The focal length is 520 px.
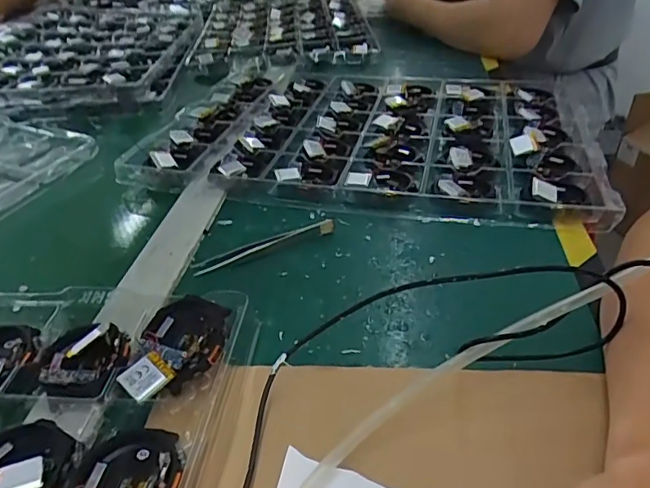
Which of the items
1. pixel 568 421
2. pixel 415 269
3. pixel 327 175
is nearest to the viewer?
pixel 568 421

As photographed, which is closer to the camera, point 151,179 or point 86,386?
point 86,386

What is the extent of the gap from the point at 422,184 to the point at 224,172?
180mm

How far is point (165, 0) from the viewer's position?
1.168 m

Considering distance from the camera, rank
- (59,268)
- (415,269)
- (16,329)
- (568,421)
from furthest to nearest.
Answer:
(59,268) > (415,269) > (16,329) > (568,421)

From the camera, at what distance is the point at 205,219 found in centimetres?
43.6

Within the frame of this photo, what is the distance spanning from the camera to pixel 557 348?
286 mm

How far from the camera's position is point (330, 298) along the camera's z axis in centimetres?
35.0

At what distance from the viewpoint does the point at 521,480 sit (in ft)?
0.770

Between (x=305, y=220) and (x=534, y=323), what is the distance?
226 millimetres

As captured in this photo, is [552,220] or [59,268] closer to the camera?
[552,220]

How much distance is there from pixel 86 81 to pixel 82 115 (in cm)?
4.4

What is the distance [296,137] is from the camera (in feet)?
1.795

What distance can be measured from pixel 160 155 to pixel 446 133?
0.288 meters

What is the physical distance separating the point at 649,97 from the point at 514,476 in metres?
1.651

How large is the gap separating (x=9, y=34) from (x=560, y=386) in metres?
0.946

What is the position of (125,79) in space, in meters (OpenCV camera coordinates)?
(-0.251, -0.206, 0.648)

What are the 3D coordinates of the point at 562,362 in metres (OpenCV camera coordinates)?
(0.132, 0.066, 0.286)

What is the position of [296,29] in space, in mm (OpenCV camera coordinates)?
(-49, -375, 903)

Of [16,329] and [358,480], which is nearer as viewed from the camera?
[358,480]

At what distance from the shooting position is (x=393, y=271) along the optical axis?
0.373 m

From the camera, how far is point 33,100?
0.661 metres

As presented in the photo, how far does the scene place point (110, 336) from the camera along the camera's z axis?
1.008 feet
